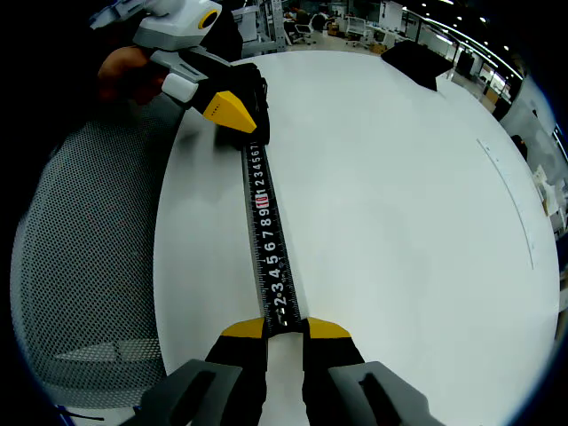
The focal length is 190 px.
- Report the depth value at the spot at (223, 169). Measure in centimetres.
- 18.4 centimetres.
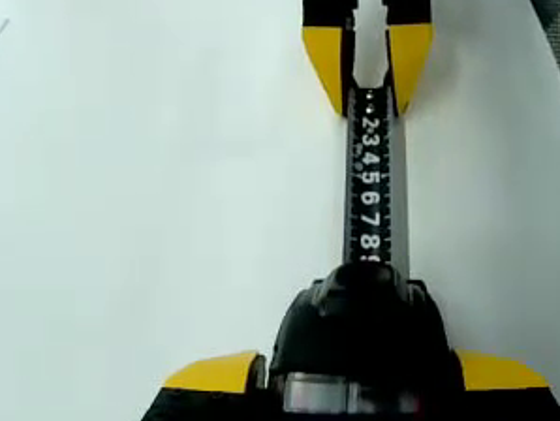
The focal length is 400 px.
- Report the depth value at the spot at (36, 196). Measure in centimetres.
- 23.8 centimetres.
